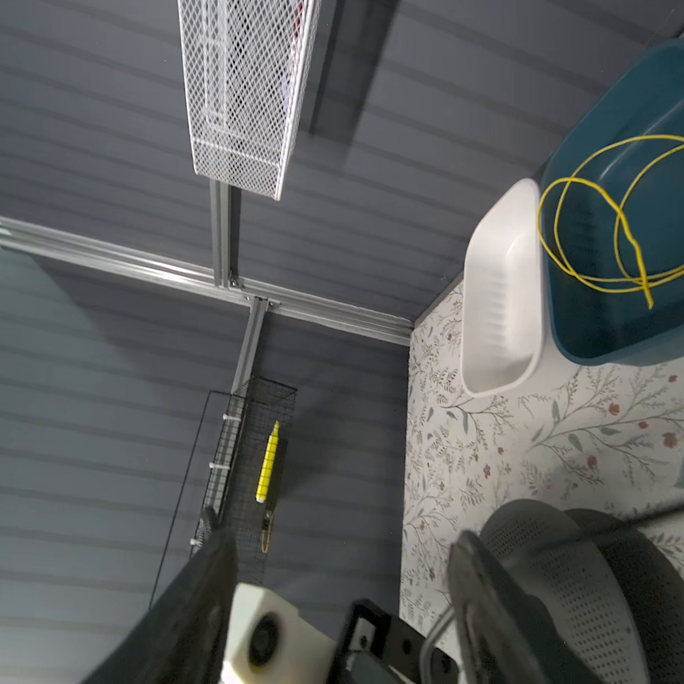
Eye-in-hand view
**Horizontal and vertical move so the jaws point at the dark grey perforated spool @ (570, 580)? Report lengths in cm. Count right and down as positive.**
17.7, 20.4

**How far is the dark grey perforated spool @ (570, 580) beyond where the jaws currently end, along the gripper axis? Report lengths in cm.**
12.0

